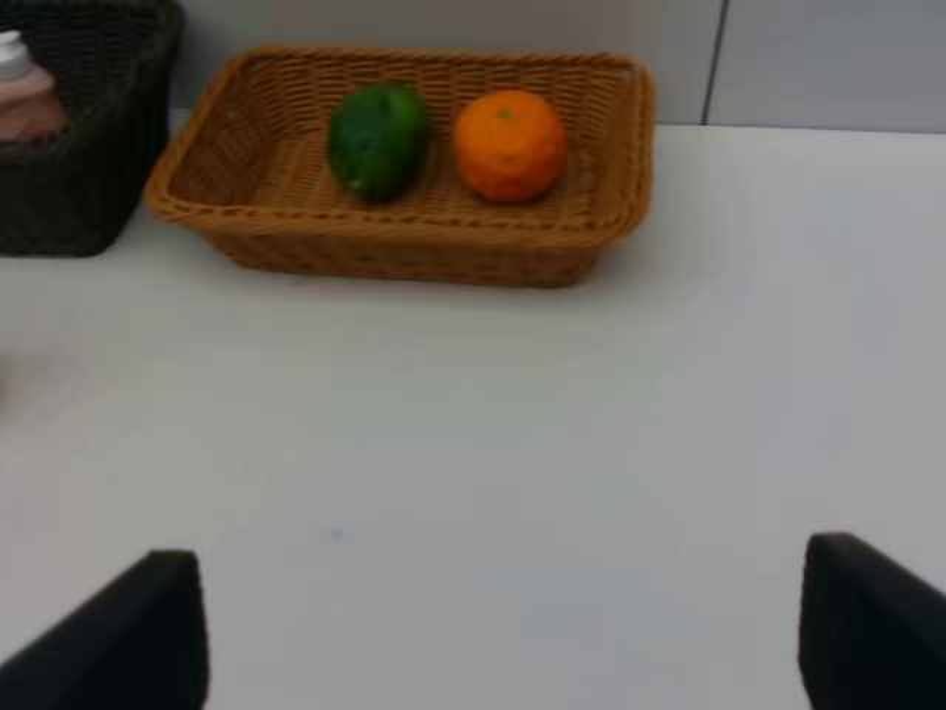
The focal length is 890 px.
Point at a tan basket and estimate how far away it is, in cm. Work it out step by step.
Location: (416, 244)
Edge pixels: (161, 158), (651, 173)
Apparent span = sqrt((651 - 161)**2 + (173 - 158)**2) = 490 px
Physical span ~ 29.9 cm
Depth = focal length * physical span / apparent span = 890 * 29.9 / 490 = 54.3 cm
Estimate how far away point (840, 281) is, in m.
0.55
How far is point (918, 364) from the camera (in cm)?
49.6
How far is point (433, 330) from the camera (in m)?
0.54
